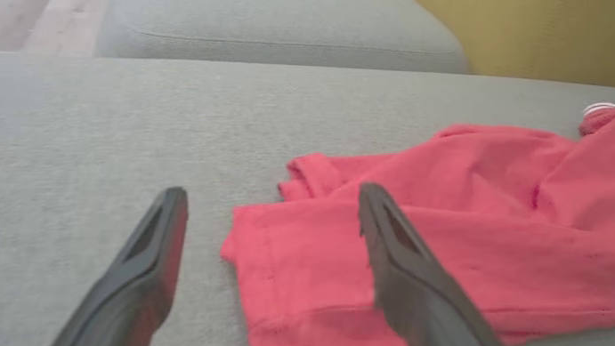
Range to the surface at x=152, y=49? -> approx. 534 millimetres
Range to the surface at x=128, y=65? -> approx. 381 millimetres
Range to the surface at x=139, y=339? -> approx. 73 millimetres
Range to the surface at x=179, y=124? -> approx. 307 millimetres
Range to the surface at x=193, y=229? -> approx. 232 millimetres
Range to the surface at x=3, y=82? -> approx. 320 millimetres
